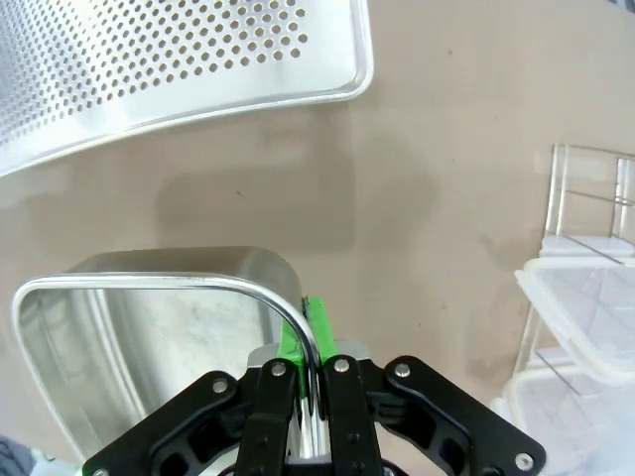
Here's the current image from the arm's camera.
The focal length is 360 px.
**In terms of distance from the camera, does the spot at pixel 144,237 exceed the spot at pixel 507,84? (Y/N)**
Y.

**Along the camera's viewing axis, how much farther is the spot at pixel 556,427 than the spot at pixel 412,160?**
55 millimeters.

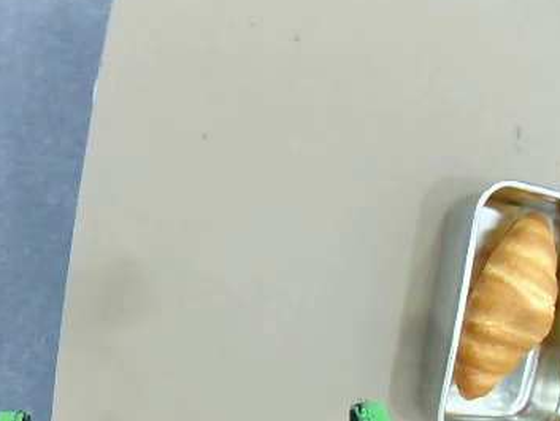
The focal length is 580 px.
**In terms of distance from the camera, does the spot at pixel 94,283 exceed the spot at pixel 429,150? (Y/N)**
N.

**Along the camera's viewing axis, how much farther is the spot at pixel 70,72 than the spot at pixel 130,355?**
830 millimeters.

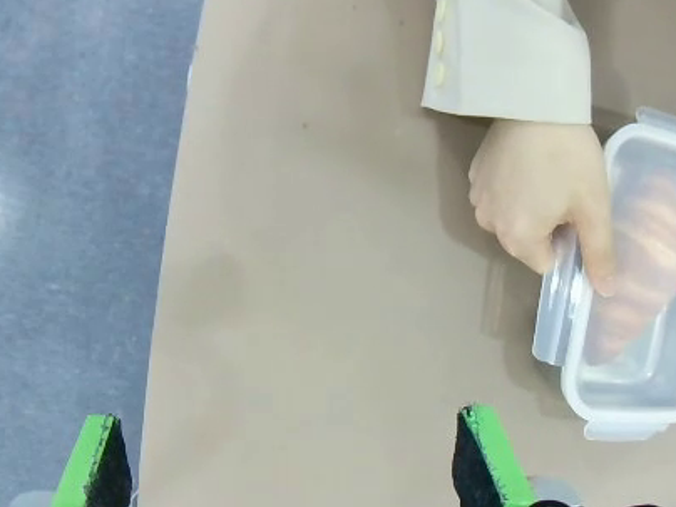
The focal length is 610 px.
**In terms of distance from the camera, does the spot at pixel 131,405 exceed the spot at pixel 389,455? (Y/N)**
Y.

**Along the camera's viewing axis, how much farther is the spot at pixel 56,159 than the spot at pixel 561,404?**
753 millimeters.

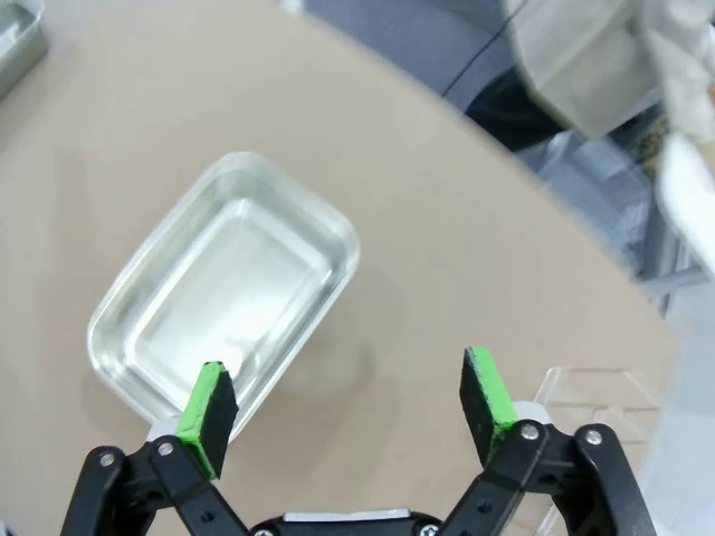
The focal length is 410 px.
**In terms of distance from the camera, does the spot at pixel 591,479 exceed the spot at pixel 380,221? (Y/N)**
N.

